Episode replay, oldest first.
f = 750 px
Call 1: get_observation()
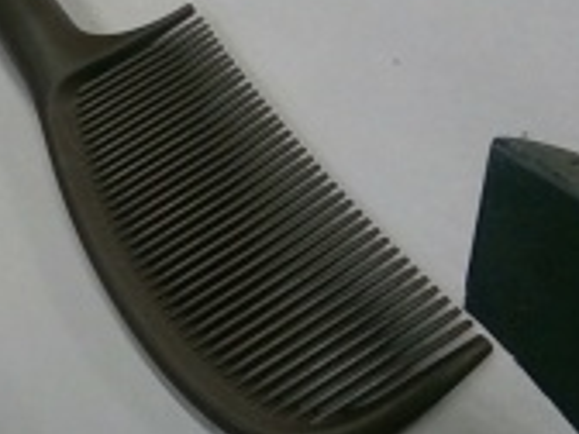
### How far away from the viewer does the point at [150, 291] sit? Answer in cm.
15.4 centimeters.

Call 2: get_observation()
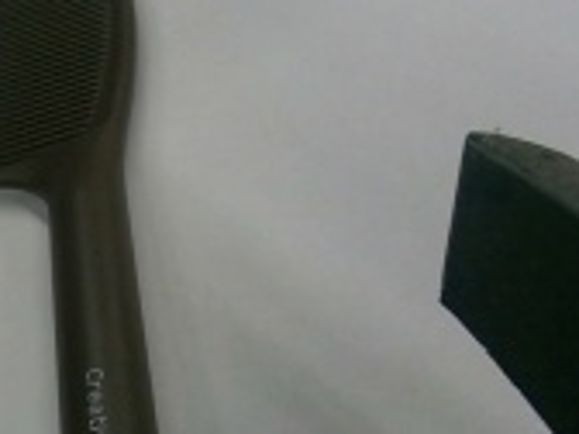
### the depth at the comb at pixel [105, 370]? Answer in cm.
13.8 centimeters.

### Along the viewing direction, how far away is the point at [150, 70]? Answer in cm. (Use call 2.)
20.2 centimeters.

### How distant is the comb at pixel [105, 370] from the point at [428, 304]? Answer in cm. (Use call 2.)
6.9 centimeters.

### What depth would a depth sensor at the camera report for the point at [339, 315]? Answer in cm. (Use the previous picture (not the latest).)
14.9 centimeters.

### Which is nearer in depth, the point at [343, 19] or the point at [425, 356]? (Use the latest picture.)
The point at [425, 356].

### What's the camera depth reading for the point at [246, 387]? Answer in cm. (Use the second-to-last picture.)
14.4 centimeters.

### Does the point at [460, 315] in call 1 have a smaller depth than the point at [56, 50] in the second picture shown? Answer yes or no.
Yes.

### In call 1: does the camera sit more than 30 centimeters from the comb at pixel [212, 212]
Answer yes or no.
No.

